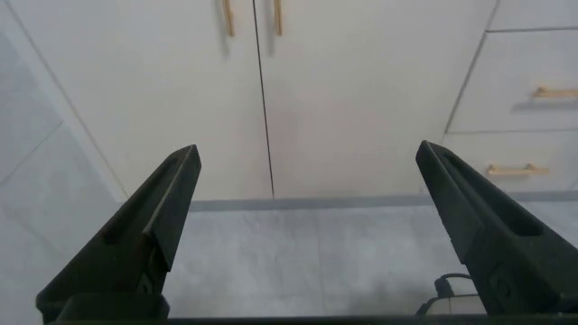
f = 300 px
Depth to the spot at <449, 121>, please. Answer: 71.4 centimeters
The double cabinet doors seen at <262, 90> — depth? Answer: 64.3 centimeters
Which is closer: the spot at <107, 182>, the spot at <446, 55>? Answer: the spot at <446, 55>
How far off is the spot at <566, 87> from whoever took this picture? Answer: 65.7 centimeters
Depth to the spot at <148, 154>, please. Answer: 76.6 centimeters
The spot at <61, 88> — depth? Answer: 62.1 centimeters
